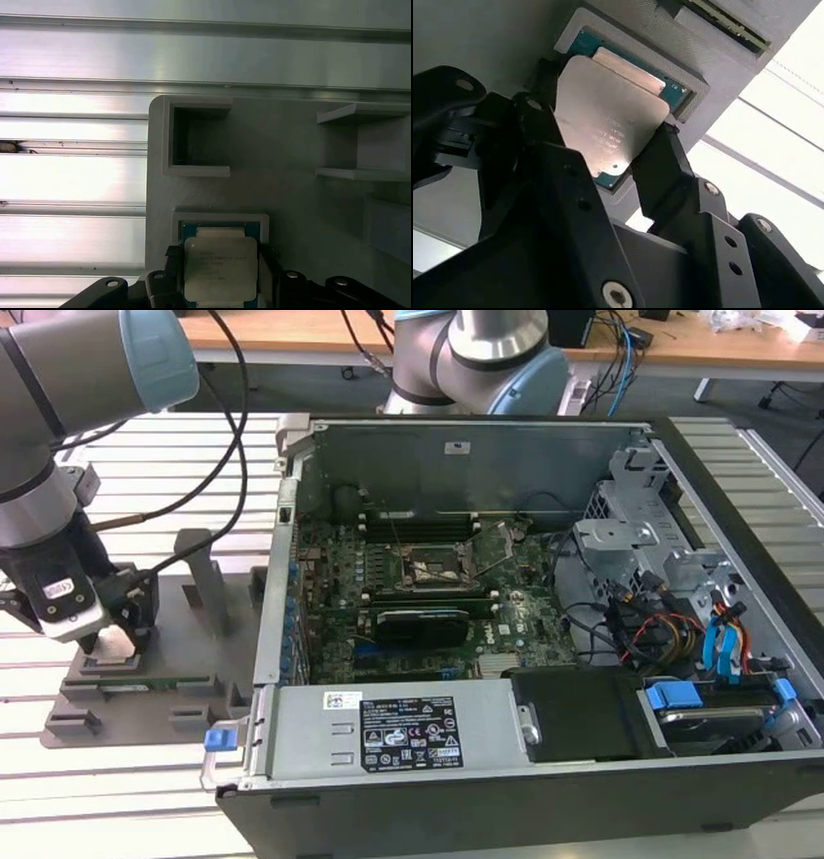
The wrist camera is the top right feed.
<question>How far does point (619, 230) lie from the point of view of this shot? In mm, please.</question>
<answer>89 millimetres</answer>
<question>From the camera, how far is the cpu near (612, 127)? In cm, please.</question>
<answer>14.4 centimetres</answer>
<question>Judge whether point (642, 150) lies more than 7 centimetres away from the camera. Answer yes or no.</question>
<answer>yes</answer>
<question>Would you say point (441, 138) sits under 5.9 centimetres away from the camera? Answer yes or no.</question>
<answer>no</answer>
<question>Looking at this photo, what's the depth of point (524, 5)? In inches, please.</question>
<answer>5.3 inches</answer>
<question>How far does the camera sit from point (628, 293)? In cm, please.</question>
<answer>6.6 centimetres</answer>
